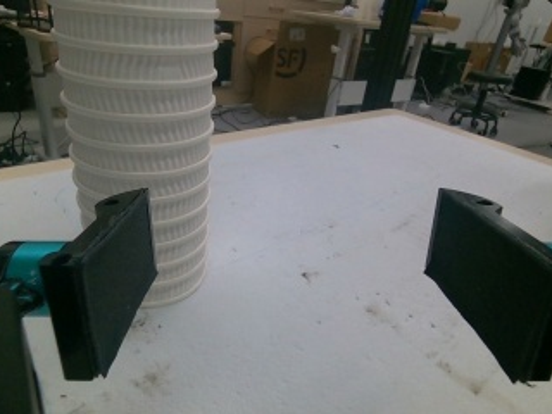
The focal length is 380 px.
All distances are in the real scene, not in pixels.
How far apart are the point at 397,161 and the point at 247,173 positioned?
0.689 ft

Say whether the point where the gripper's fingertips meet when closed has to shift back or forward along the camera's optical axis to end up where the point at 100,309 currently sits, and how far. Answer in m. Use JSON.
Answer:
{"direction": "back", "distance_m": 0.041}

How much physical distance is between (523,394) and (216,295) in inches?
7.15

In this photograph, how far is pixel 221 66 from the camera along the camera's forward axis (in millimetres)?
2779

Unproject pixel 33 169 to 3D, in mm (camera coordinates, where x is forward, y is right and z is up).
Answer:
(385, -259, 40)

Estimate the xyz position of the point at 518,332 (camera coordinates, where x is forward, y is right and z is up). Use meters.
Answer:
(0.075, 0.047, -0.024)

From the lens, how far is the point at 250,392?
18.7 centimetres

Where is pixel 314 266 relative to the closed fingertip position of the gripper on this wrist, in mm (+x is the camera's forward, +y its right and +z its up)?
(168, 24, -37)

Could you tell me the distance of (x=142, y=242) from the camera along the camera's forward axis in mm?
94

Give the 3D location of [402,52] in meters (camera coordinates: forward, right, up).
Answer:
(1.432, 0.477, 0.584)

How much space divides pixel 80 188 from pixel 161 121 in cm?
6.4

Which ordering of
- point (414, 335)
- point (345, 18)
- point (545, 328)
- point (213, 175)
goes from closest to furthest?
point (545, 328), point (414, 335), point (213, 175), point (345, 18)

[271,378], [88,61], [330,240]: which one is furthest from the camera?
[330,240]

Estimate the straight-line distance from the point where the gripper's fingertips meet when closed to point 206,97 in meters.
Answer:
0.108

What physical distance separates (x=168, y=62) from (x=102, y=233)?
113 millimetres

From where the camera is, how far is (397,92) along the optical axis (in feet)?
8.526

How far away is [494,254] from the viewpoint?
8.2cm

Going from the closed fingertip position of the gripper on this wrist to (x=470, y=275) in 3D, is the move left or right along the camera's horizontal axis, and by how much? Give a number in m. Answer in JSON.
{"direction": "right", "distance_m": 0.041}

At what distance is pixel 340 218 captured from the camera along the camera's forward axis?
35.0 centimetres

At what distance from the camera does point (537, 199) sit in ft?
1.457

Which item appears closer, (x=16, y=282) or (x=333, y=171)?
(x=16, y=282)

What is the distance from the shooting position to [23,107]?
7.604 feet

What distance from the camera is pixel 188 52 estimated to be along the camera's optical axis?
16.8cm

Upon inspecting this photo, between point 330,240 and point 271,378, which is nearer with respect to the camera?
point 271,378

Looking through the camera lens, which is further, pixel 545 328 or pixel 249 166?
pixel 249 166

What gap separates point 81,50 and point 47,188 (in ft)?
0.715

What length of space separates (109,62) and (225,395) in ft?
0.540
